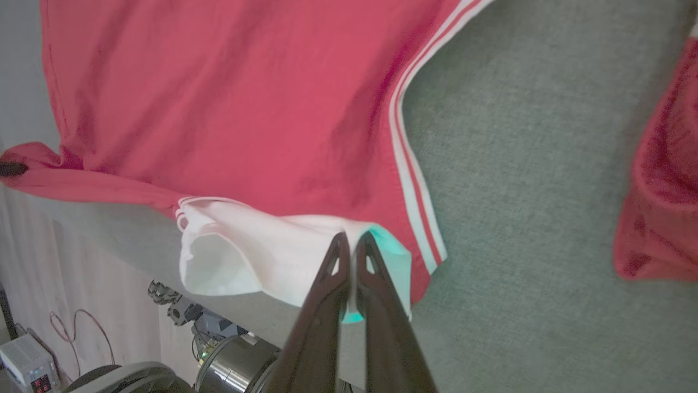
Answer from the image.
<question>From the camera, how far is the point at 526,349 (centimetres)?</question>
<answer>I'd estimate 16.5 centimetres.</answer>
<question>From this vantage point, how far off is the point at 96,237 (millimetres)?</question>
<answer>Around 349 millimetres.</answer>
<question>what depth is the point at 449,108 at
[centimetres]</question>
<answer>I'd estimate 14.3 centimetres.</answer>
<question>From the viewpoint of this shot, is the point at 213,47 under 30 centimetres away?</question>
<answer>yes</answer>
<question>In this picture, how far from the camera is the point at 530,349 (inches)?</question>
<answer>Its depth is about 6.5 inches.</answer>
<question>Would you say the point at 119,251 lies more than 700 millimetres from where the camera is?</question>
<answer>no</answer>
